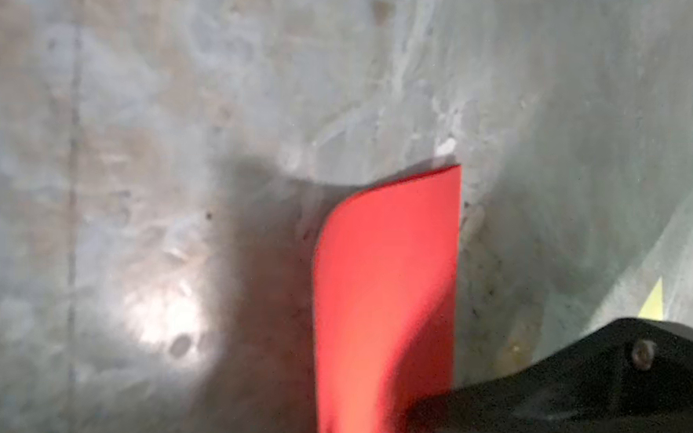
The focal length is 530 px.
The spot at 348,418 has a depth from the camera of 10.7 centimetres.
The spot at 260,5 has a depth from the camera of 7.6 centimetres.
The spot at 398,249 has a depth from the camera of 10.7 centimetres.
The spot at 50,319 has a depth from the camera of 6.5 centimetres.
The spot at 306,94 has a depth from the camera of 8.5 centimetres.
The spot at 7,274 has a depth from the camera of 6.1 centimetres.
